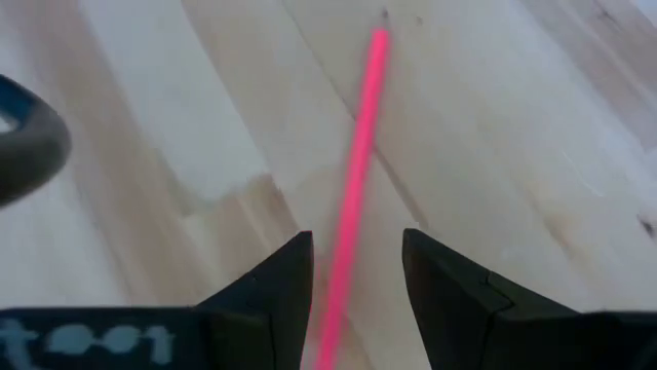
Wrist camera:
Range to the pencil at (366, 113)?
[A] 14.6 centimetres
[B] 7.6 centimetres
[A] 14.6 centimetres
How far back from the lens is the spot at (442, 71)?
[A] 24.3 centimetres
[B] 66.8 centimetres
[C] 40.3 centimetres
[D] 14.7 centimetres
[D] 14.7 centimetres
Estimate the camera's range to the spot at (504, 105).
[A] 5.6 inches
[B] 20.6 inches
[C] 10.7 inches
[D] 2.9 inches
[A] 5.6 inches
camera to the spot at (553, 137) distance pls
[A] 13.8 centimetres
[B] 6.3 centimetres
[A] 13.8 centimetres
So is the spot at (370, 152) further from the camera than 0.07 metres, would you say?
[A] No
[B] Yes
[B] Yes
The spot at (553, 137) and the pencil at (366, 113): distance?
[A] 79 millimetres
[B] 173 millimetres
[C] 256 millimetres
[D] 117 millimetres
[A] 79 millimetres
